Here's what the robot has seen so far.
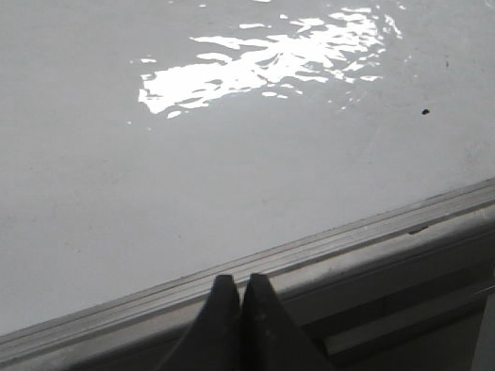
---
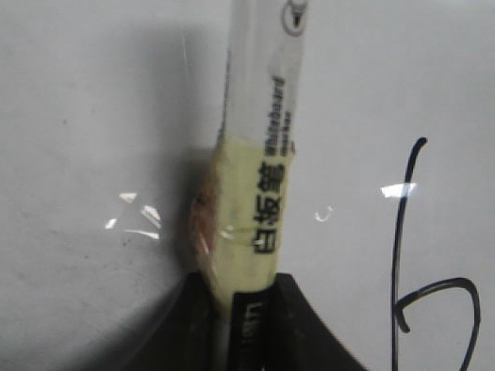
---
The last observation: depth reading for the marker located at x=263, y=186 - 96 millimeters
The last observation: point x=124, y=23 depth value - 103 millimeters
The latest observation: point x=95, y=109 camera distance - 103 millimeters
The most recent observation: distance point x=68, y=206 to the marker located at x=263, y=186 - 45 millimeters
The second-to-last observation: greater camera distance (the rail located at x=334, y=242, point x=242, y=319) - the rail located at x=334, y=242
